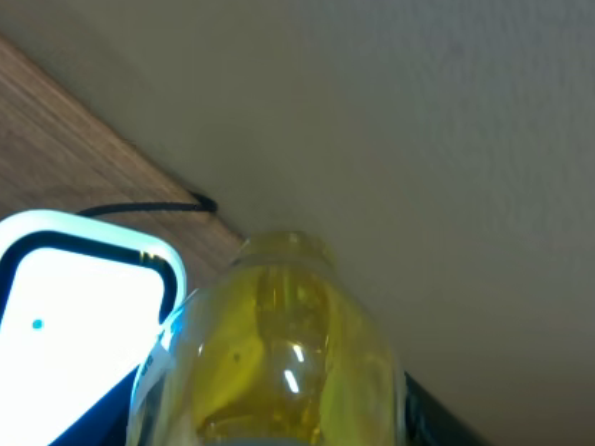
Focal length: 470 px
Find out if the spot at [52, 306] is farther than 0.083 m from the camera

Yes

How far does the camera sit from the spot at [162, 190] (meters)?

0.322 m

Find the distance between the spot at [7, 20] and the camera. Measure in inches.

9.8 in

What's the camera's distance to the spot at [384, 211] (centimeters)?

31.6 cm

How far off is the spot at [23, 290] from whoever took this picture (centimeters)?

15.8 cm

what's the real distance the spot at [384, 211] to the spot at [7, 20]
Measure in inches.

10.0 in

